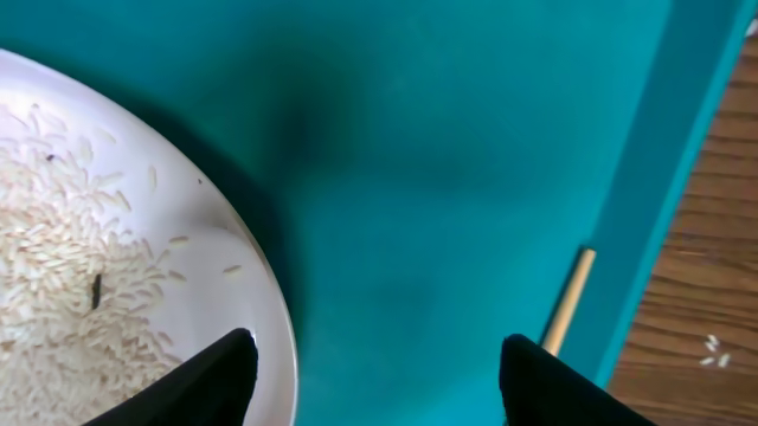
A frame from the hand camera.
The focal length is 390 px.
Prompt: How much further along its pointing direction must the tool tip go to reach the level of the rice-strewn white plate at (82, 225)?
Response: Around 3.1 centimeters to go.

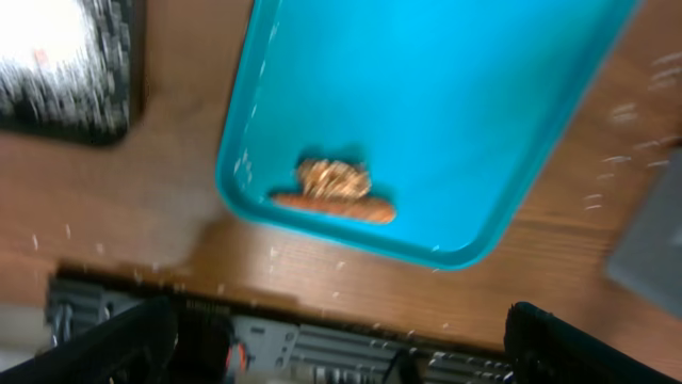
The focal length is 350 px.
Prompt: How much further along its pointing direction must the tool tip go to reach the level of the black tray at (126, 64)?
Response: Around 22.3 centimeters to go.

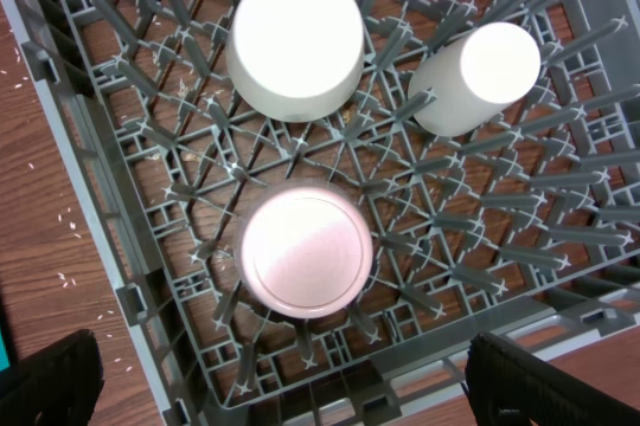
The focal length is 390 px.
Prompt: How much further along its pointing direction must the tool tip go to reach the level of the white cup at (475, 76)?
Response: Around 20.5 centimeters to go.

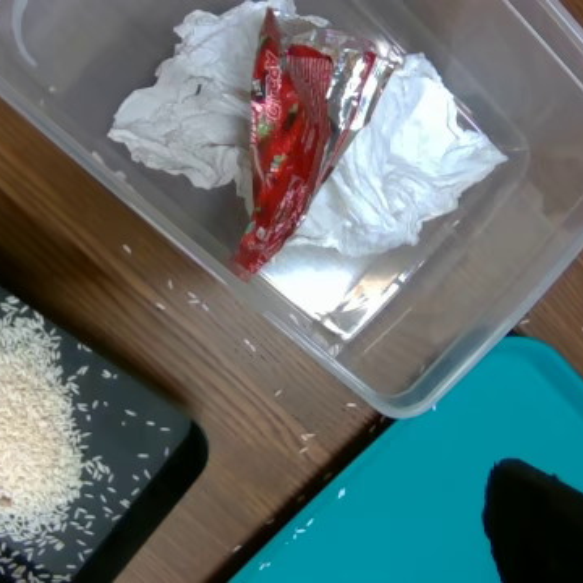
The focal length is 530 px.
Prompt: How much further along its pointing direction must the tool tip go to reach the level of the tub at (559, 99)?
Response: Around 21.2 centimeters to go.

